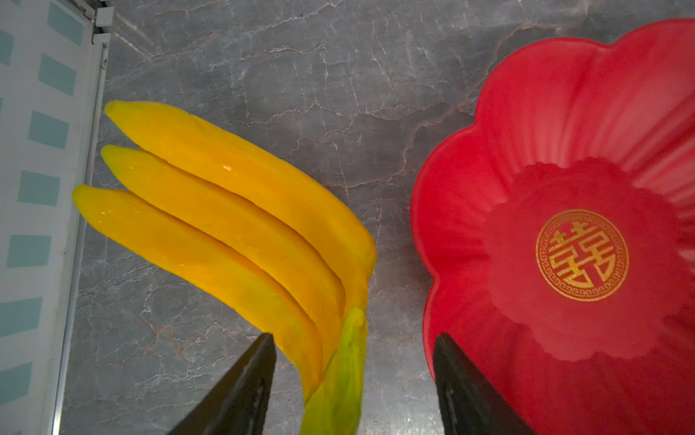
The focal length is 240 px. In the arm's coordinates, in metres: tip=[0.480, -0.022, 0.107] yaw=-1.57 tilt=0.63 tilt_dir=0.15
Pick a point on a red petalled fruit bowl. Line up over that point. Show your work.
Red petalled fruit bowl: pixel (554, 204)
Where the gripper would land: (361, 300)
Error right in the image: about 0.143 m
Error up in the image: about 0.066 m
Image right, in the arm's axes = (cos(yaw), sin(yaw)) = (cos(-1.57), sin(-1.57)) = (0.001, -1.000)
Image up, in the arm's axes = (-sin(yaw), cos(yaw)) = (1.000, 0.001)
Move = error right * image right + error up * image up = 0.143 * (0.001, -1.000) + 0.066 * (1.000, 0.001) = (0.066, -0.143) m
Goal = tip + move = (0.480, -0.022) + (0.066, -0.143) = (0.546, -0.165) m
Distance to move = sqrt(0.066^2 + (-0.143)^2) = 0.157 m
Lined up before the move (within 0.02 m)? 0.157 >= 0.02, so no
